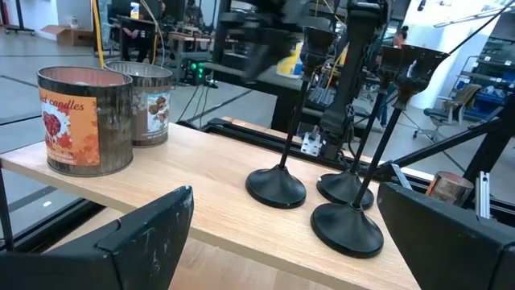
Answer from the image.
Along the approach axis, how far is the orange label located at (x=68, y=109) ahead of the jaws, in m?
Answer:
0.116m
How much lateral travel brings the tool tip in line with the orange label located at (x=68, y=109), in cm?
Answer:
left 16.9cm
